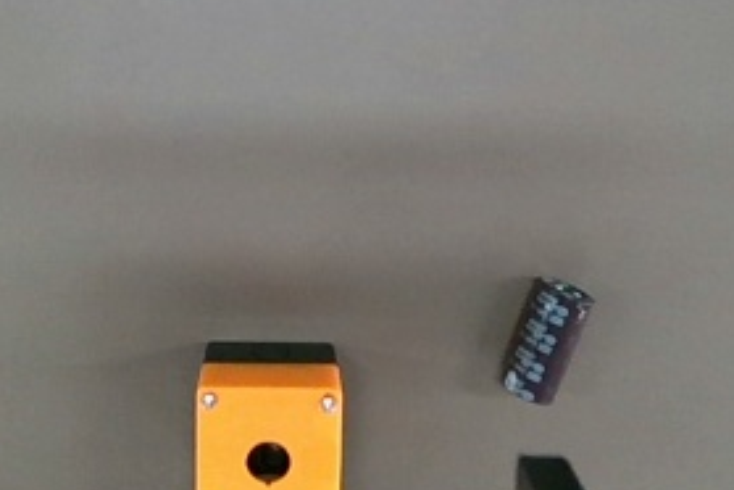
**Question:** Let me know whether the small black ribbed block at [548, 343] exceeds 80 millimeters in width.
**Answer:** no

